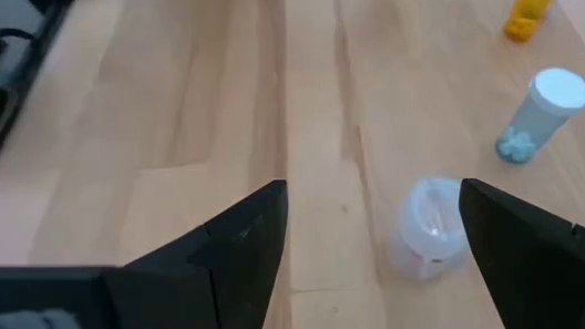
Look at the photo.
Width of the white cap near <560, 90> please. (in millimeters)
26
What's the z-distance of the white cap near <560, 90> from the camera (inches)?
6.9
